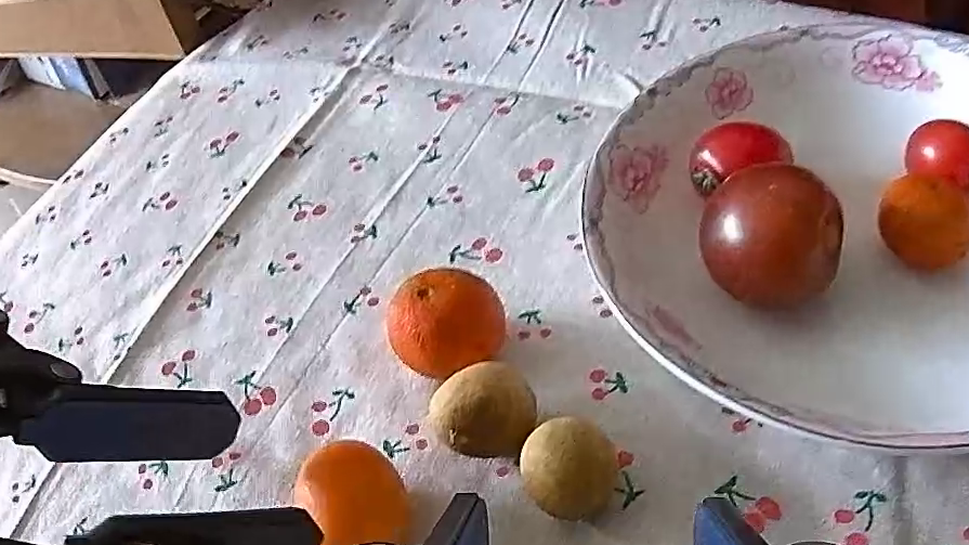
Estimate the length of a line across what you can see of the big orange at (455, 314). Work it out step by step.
Physical span ~ 3.5 cm
Edge pixels: (390, 343), (498, 296)
Apparent span = sqrt((498 - 390)**2 + (343 - 296)**2) = 118 px
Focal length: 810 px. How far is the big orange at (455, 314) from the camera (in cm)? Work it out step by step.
Depth = focal length * physical span / apparent span = 810 * 3.5 / 118 = 24.0 cm
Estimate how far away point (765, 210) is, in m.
0.21
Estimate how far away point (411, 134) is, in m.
0.33
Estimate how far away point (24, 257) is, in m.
0.31
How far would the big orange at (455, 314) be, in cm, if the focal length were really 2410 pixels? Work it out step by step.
Depth = focal length * physical span / apparent span = 2410 * 3.5 / 118 = 71.5 cm
